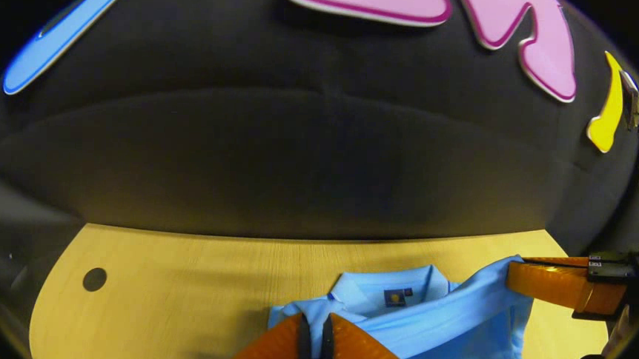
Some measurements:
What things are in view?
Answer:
Blue garment, wooden surface, orange gripper fingers, black backdrop with colourful shapes
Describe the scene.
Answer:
A light blue garment with a collar lies on a pale wooden surface, and orange gripper fingers are at the bottom and right, with part of the cloth stretched toward the right one. Behind it is a large black surface with blue, pink and yellow shapes on it.
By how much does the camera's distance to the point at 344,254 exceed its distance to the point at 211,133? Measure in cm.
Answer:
15
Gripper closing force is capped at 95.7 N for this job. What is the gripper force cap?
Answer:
95.7 N
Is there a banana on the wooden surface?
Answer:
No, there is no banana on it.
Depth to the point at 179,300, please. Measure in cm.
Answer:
22
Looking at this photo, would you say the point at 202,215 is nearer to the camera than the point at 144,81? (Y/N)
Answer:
N
